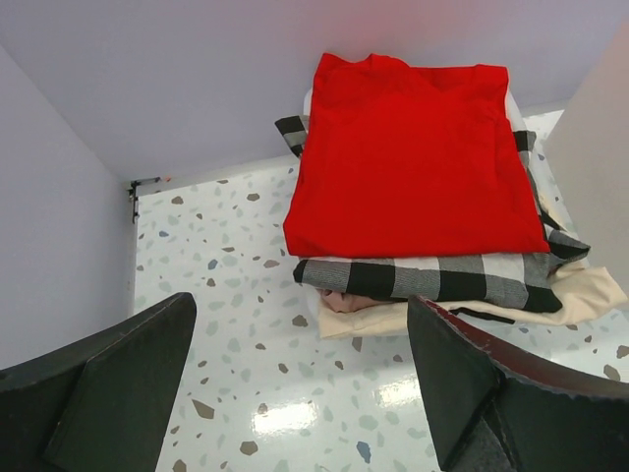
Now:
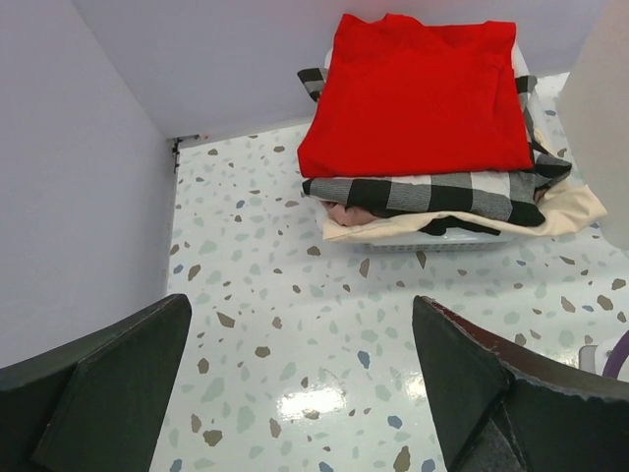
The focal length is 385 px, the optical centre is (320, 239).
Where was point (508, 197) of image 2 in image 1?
[523, 282]
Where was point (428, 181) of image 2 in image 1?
[436, 266]
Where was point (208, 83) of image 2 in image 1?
[170, 125]
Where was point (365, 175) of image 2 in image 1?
[363, 257]
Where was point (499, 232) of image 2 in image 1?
[514, 321]
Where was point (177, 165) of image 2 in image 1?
[136, 215]
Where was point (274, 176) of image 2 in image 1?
[250, 230]
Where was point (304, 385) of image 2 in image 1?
out of view
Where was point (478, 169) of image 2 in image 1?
[489, 251]
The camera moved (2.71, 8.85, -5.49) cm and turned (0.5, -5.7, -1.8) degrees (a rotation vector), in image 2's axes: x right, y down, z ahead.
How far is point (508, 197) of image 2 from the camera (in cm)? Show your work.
In image 1: (523, 282)
Lens distortion: small
With the camera's turn undone = (523, 282) rotated by (-0.5, 5.7, 1.8) degrees = (573, 295)
Parallax in y = 295 - 197 = 98 px
Pixels from centre = 295 - 239 = 56 px
Depth = (focal length * move down - pixels from centre * move ahead) / parallax = (385 * 8.85 - 56 * (-5.49)) / 98 = (3407.25 - (-307.44)) / 98 = 3714.69 / 98 = 37.9 cm
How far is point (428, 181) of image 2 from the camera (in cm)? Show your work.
In image 1: (436, 266)
Lens distortion: small
With the camera's turn undone = (436, 266) rotated by (-0.5, 5.7, 1.8) degrees = (478, 275)
Parallax in y = 275 - 181 = 94 px
Pixels from centre = 275 - 239 = 36 px
Depth = (focal length * move down - pixels from centre * move ahead) / parallax = (385 * 8.85 - 36 * (-5.49)) / 94 = (3407.25 - (-197.64)) / 94 = 3604.89 / 94 = 38.3 cm
